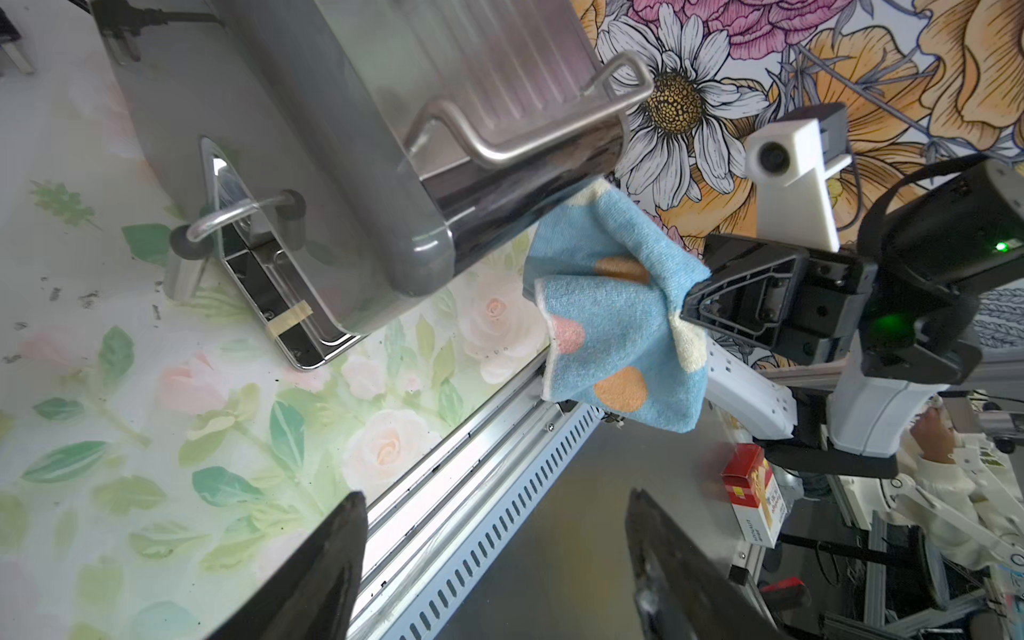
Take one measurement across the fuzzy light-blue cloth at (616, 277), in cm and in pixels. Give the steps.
Real size ≈ 16.4 cm
Opposite edges: (613, 412), (618, 190)
Size in pixels = sqrt((618 - 613)^2 + (412 - 190)^2) = 222 px
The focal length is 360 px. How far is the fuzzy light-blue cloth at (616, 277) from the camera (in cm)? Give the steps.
Depth = focal length * real size / size in pixels = 360 * 16.4 / 222 = 26.6 cm
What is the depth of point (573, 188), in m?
0.167
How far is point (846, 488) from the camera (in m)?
0.962
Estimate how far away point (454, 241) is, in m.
0.119
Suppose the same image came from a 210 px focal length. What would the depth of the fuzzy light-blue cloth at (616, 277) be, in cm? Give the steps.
Depth = focal length * real size / size in pixels = 210 * 16.4 / 222 = 15.5 cm
